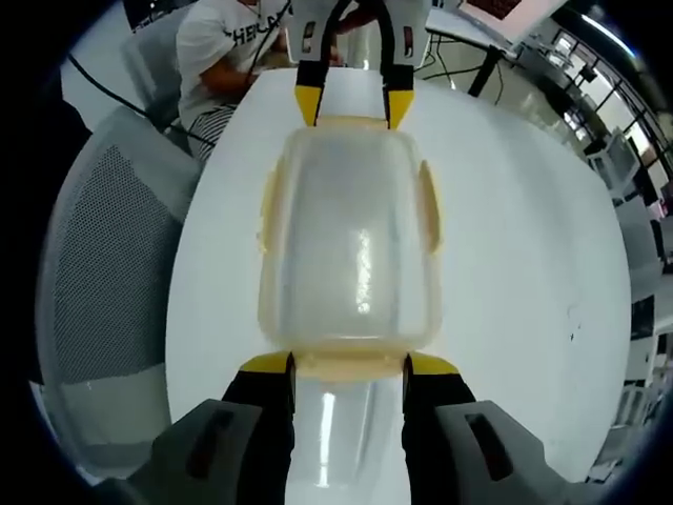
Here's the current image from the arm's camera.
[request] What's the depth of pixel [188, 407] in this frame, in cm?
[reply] 16.5 cm.
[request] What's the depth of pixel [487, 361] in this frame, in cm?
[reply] 19.7 cm.
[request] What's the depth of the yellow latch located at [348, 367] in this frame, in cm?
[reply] 11.0 cm.
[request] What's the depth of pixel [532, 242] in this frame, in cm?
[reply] 24.3 cm.
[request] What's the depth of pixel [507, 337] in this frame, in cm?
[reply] 20.5 cm.
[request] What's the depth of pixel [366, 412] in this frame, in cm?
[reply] 18.0 cm.
